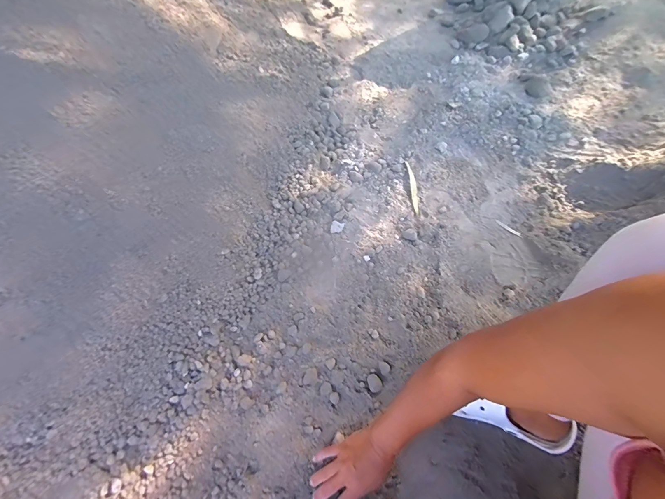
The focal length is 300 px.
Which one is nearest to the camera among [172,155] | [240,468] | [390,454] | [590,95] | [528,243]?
[390,454]

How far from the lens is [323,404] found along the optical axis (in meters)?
0.581

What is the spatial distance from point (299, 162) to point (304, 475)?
2.200 feet

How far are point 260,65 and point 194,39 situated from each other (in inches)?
6.37

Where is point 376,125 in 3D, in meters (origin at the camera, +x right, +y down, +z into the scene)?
(0.128, -0.361, 0.866)

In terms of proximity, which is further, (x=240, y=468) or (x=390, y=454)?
(x=240, y=468)

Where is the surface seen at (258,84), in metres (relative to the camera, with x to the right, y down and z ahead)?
(-0.189, -0.423, 0.772)

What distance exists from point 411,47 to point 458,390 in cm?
113.8

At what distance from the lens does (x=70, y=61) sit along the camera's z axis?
0.524 meters

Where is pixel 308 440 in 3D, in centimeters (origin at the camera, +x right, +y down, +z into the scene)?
(-4.4, 35.6, 56.1)

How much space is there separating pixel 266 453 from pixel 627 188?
3.260 feet

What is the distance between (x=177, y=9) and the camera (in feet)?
2.288

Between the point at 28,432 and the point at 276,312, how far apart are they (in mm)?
438

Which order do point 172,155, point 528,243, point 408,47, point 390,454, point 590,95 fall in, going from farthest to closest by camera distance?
1. point 408,47
2. point 590,95
3. point 528,243
4. point 172,155
5. point 390,454

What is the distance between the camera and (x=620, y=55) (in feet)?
3.006

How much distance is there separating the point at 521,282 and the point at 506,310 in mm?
78

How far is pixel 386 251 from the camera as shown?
69.7 centimetres

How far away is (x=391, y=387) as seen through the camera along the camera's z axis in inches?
23.01

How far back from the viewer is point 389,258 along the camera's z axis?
27.20 inches

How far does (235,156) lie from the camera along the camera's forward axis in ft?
2.294

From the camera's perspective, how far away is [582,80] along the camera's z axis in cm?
93.3

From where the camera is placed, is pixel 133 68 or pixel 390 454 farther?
pixel 133 68

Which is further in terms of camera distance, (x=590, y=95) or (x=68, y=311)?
(x=590, y=95)
